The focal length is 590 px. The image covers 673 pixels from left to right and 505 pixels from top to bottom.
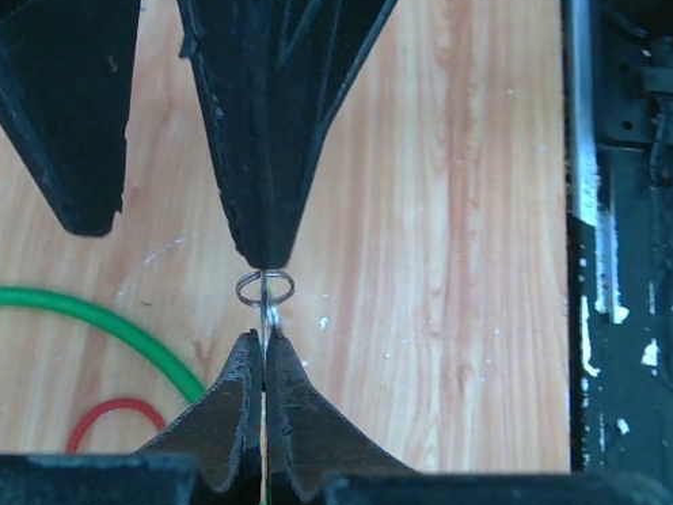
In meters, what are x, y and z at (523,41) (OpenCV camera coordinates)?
(0.120, -0.137, 0.404)

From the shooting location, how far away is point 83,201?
0.12 meters

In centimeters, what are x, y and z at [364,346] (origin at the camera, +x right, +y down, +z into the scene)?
(1.5, 5.3, 33.3)

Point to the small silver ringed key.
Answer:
[267,289]

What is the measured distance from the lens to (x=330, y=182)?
14.31 inches

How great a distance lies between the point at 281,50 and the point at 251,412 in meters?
0.06

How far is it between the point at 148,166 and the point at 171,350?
118 mm

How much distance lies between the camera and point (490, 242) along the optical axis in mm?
358

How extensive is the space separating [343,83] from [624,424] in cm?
29.3

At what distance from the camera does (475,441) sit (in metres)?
0.32

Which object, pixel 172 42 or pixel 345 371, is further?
pixel 172 42

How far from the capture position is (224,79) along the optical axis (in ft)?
0.28

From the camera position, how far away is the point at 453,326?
1.117 ft

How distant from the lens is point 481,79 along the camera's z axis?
393 millimetres

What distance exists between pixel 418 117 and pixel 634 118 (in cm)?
13.1

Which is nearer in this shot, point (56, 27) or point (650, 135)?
point (56, 27)

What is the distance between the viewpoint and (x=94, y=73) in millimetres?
114

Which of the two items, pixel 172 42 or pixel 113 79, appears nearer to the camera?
pixel 113 79
